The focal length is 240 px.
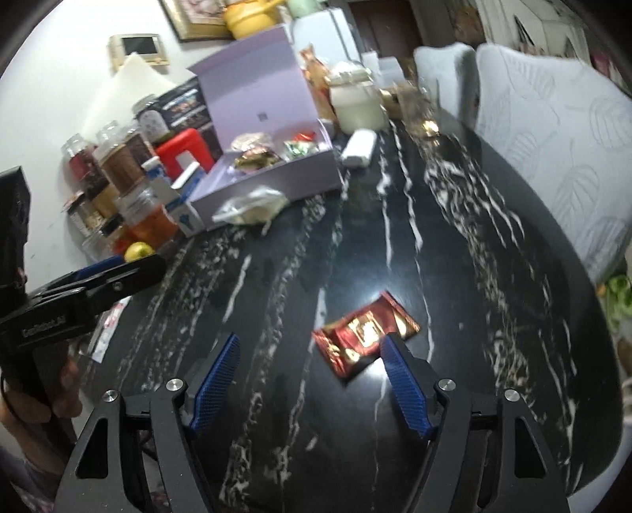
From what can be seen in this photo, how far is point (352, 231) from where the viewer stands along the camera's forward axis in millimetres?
250

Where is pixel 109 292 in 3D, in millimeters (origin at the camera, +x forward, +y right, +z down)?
(92, -103, 12)

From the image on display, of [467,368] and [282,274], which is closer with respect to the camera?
[467,368]

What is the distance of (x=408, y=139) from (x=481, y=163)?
15.6cm

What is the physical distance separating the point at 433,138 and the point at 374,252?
1.010ft

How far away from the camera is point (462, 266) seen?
177 millimetres

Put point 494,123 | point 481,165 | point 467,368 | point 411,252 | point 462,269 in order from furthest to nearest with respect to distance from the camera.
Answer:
1. point 494,123
2. point 481,165
3. point 411,252
4. point 462,269
5. point 467,368

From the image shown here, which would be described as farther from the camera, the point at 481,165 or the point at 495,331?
the point at 481,165

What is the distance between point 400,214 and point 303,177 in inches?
5.52

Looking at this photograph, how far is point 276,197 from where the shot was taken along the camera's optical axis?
10.84 inches

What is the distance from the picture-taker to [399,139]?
1.272 feet

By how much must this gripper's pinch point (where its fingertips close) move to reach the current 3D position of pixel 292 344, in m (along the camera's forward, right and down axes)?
(0.055, -0.015, 0.022)

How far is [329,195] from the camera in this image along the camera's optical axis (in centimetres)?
31.3

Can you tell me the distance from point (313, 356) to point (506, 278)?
6.71 inches

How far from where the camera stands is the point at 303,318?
198mm

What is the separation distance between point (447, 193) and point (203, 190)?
36.3 centimetres

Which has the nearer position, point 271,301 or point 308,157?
point 271,301

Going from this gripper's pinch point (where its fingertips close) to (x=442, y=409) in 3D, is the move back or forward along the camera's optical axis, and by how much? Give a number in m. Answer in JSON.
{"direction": "back", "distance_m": 0.065}

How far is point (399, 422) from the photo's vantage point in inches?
4.73

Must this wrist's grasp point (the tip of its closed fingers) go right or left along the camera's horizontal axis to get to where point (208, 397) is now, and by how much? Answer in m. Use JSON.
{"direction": "left", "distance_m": 0.039}

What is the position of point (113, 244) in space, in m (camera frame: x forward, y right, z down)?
(0.339, -0.366, -0.047)

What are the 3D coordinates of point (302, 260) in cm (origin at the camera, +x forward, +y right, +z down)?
(24.4, -0.8, -0.9)

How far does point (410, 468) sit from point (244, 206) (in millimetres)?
300

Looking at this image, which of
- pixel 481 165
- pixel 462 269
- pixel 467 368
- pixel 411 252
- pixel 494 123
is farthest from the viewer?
pixel 494 123

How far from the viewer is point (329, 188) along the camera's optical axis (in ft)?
1.058

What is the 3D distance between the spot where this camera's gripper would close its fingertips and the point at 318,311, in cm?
6.8

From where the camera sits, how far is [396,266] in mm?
202
